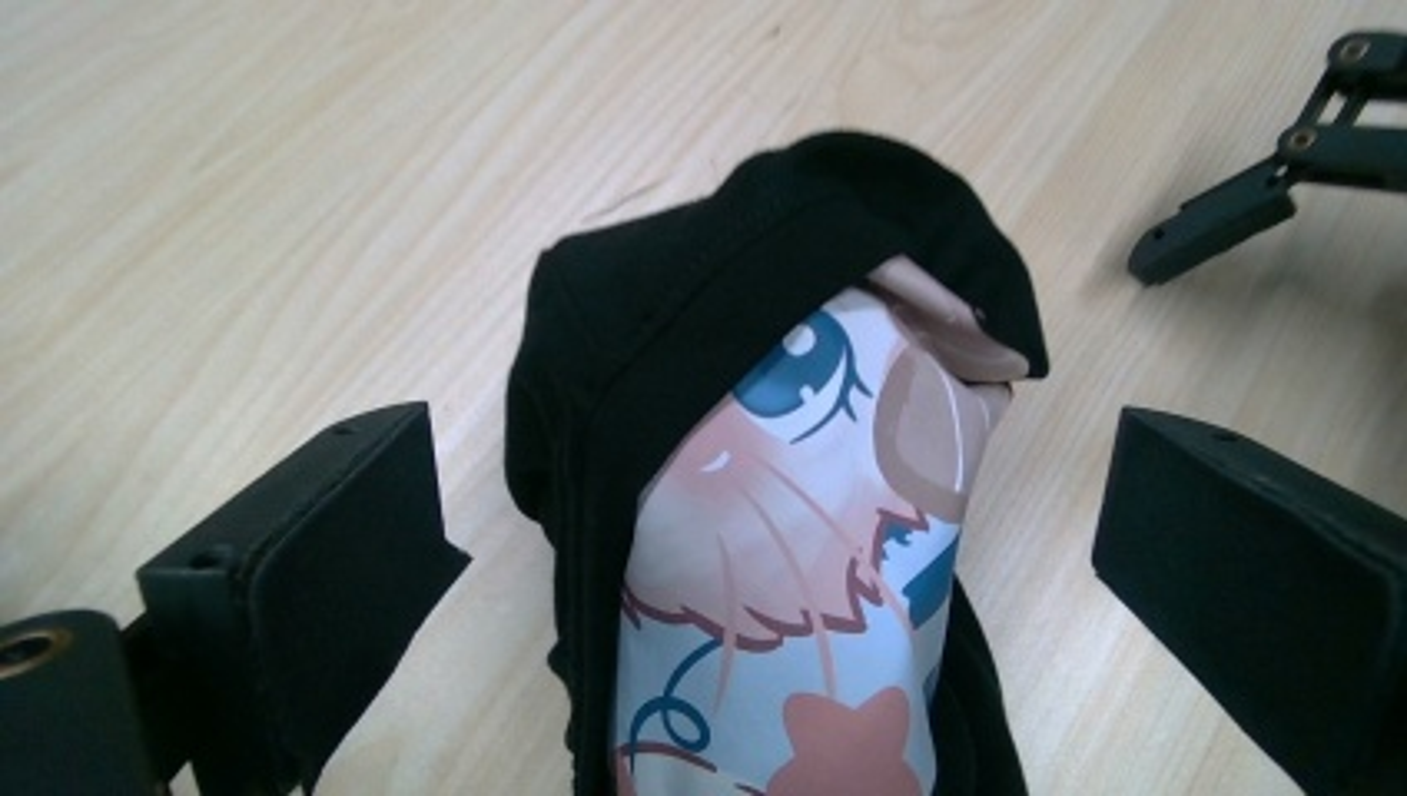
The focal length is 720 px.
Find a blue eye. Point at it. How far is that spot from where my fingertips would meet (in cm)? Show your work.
Where the fingertips would meet: at (769, 439), depth ≈ 11.2 cm
Blue eye: at (804, 379), depth ≈ 11.5 cm
Ahead = object depth - fingertip depth = 11.5 - 11.2 = 0.3 cm
Right of the fingertips ≈ 0.6 cm
Down from the fingertips ≈ -0.9 cm
Distance = √(ahead² + right² + down²) = √(0.3² + 0.6² + (-0.9)²) = 1.1 cm
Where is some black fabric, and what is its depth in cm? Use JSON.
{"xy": [665, 296], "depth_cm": 12.3}
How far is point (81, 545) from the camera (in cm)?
20.3
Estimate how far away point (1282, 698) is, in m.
0.068
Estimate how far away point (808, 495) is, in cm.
10.9
